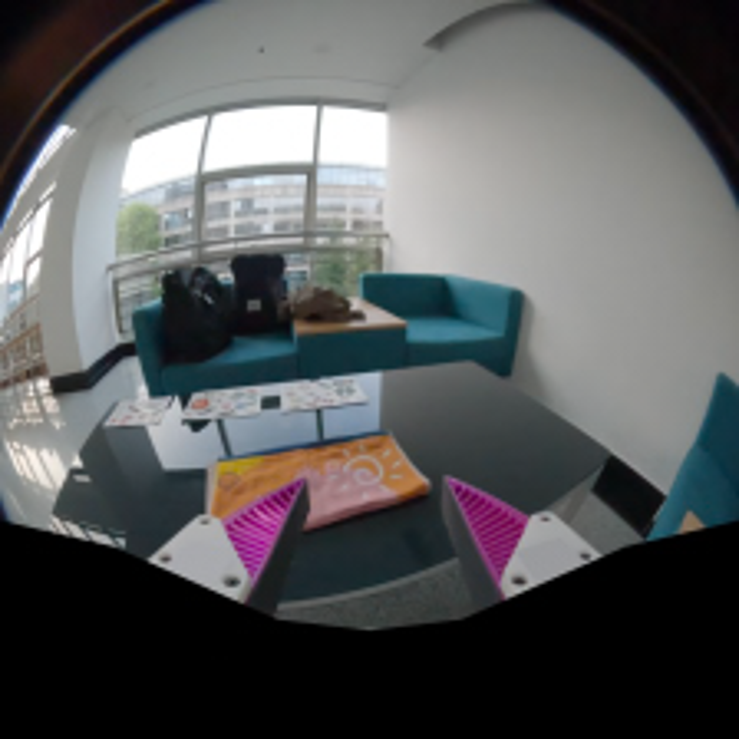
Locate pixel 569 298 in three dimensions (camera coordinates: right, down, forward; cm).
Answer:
(91.2, -32.1, 106.2)

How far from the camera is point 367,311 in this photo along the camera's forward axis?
4.693 ft

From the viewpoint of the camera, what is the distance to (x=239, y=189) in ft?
8.130

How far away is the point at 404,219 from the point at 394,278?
113.5 cm

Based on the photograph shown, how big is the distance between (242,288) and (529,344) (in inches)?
60.85

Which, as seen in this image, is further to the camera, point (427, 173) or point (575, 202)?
point (427, 173)

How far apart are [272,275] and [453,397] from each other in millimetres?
1166

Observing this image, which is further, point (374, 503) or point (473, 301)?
point (473, 301)

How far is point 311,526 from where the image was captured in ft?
1.169

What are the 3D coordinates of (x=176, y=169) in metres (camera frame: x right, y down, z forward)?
(-2.210, -2.268, 2.058)

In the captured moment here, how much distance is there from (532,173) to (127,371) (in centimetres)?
352.4

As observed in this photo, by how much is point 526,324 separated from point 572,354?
0.342m

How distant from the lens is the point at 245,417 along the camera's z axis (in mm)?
619

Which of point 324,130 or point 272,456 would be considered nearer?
point 272,456

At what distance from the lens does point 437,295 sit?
75.11 inches

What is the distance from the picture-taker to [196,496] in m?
0.379

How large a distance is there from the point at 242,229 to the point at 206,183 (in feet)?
2.589

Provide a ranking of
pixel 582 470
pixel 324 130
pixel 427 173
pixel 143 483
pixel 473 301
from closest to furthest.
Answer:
pixel 143 483
pixel 582 470
pixel 473 301
pixel 427 173
pixel 324 130

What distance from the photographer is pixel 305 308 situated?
1184 millimetres

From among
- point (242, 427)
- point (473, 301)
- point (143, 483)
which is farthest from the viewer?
point (473, 301)

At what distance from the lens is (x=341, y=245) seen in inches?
117.43

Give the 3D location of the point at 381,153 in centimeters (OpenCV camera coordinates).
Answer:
(13.0, -255.0, 271.5)

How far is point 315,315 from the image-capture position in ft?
3.997
